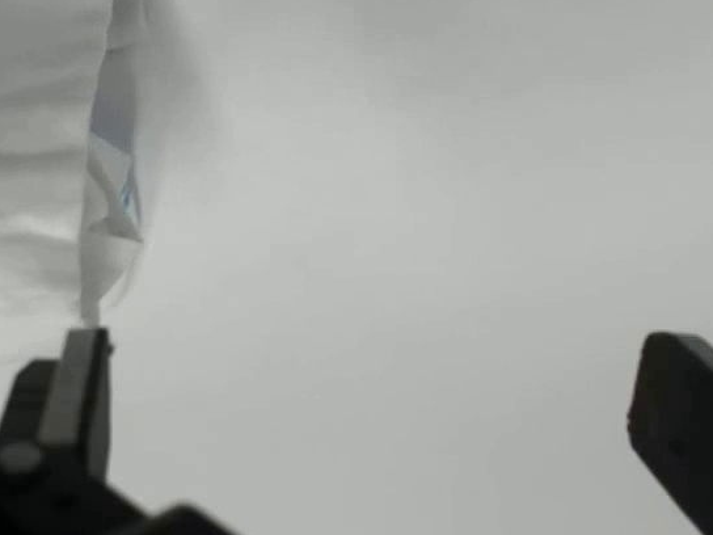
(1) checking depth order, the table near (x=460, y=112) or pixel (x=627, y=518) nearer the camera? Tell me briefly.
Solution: Should be the table near (x=460, y=112).
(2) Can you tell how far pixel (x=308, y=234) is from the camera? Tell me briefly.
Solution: 0.612 metres, roughly.
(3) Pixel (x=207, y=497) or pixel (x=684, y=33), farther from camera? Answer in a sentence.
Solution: That would be pixel (x=207, y=497).
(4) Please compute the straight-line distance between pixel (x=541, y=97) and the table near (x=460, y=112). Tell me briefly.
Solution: Just about 0.047 metres.
